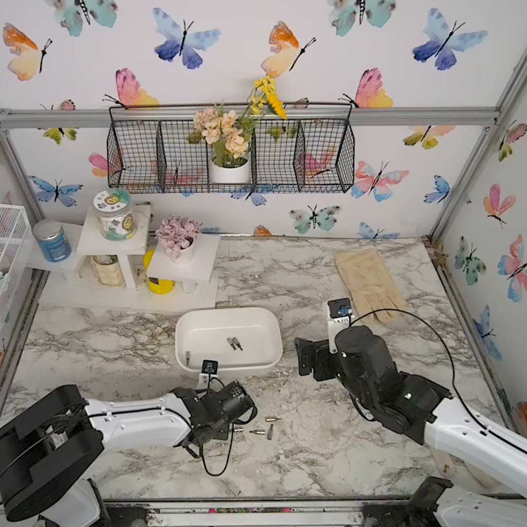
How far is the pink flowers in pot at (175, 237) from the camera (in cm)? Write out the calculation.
Actual span ≈ 8.8 cm
Edges: (156, 231), (194, 243)
Span in pixels = √((194 − 156)² + (243 − 231)²) = 40 px
Focal length ≈ 410 px
Depth = focal length × actual span ÷ span in pixels = 410 × 8.8 ÷ 40 = 90.2 cm
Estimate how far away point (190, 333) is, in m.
1.02
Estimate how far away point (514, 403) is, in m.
0.95
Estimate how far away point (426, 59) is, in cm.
88.5
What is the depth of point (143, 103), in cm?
95.8
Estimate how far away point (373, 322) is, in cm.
104.3
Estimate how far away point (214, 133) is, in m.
0.84
